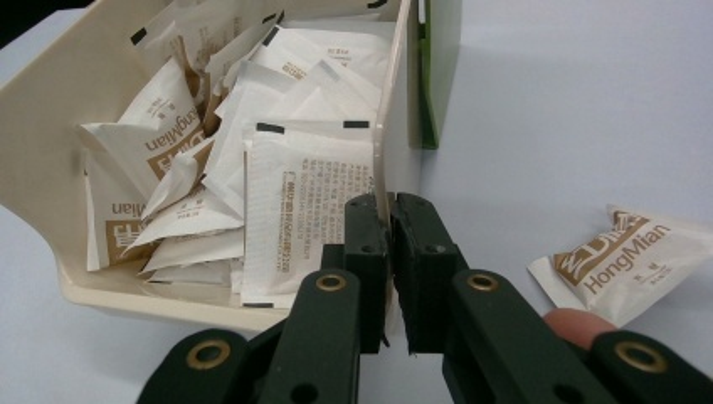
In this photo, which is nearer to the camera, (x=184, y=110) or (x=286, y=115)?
(x=286, y=115)

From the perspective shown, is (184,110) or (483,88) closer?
(184,110)

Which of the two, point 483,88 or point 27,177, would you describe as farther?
point 483,88

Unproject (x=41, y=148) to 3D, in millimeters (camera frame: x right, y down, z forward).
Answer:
(-116, -20, 133)

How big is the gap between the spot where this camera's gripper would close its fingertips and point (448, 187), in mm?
103

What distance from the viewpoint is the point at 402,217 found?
0.303 feet

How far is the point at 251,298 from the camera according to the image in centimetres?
11.8

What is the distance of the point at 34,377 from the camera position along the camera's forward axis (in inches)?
7.18

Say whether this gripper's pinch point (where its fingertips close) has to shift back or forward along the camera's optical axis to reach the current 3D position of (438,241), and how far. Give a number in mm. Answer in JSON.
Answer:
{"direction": "back", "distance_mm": 33}

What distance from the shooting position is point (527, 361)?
0.170 ft

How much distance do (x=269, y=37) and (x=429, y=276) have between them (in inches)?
5.48

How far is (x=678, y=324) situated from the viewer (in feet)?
0.470

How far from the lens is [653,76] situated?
22.7 cm

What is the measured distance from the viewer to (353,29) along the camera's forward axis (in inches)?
6.52

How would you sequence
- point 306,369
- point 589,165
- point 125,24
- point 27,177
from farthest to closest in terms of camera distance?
1. point 589,165
2. point 125,24
3. point 27,177
4. point 306,369

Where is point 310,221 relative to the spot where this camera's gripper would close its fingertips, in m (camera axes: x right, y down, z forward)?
(-0.025, -0.002, 0.018)

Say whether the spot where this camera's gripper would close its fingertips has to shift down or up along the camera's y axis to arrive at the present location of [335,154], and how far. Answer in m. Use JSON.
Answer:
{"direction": "up", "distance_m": 0.026}

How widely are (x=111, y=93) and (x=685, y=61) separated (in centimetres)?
32.6

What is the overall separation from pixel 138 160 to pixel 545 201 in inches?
7.74

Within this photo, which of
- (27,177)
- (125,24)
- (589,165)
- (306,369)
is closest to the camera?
(306,369)

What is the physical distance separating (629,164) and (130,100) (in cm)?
25.1

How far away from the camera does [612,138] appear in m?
0.204

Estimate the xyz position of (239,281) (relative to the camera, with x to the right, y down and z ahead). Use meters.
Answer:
(-0.045, 0.031, 0.143)

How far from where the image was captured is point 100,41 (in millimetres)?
152

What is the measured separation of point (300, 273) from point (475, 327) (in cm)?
7.8

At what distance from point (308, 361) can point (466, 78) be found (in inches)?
9.88

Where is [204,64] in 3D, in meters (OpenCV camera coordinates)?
(-0.074, -0.068, 0.178)
